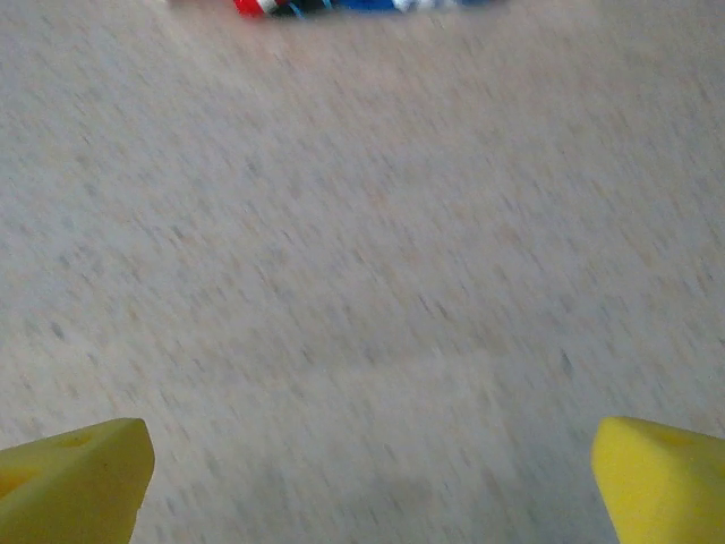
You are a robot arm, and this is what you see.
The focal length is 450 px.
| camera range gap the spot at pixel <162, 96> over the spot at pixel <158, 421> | 2.8 inches |
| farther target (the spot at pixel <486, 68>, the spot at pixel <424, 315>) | the spot at pixel <486, 68> |
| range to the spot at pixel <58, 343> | 6.6 inches |
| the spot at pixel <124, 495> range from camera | 3.4 inches |
